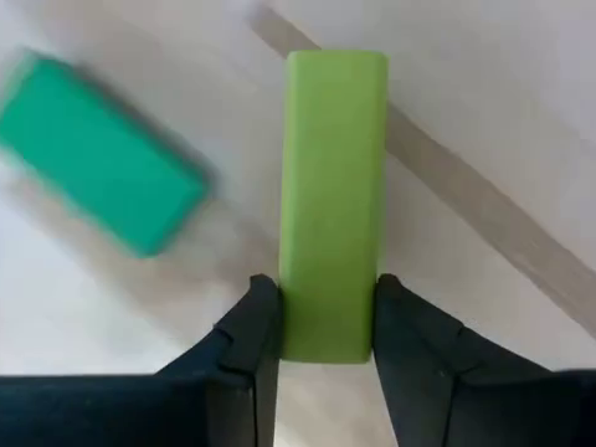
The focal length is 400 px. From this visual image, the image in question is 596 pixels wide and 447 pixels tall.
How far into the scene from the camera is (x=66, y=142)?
0.11 m

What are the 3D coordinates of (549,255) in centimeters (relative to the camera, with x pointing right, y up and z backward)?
(7.8, -1.0, -12.7)

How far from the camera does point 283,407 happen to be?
0.425 ft

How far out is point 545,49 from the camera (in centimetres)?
12.2

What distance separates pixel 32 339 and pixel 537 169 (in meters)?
0.17

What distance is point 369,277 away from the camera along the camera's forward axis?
0.318 feet

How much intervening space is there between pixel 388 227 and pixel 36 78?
0.359 ft

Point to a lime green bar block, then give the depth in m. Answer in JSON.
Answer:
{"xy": [332, 163], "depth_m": 0.095}

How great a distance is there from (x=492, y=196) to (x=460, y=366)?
7.9 centimetres

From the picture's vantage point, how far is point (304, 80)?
9.4 cm

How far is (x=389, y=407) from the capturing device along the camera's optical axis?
0.09 m

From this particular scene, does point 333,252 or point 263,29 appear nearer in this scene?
point 333,252

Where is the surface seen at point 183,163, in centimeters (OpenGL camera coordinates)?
(-3.4, 1.8, -11.8)

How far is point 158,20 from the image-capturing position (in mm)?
120

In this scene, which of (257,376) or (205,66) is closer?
(257,376)

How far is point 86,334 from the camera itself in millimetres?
127

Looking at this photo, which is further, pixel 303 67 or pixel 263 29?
pixel 263 29

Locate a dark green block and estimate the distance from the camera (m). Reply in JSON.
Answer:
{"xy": [90, 149], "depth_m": 0.109}
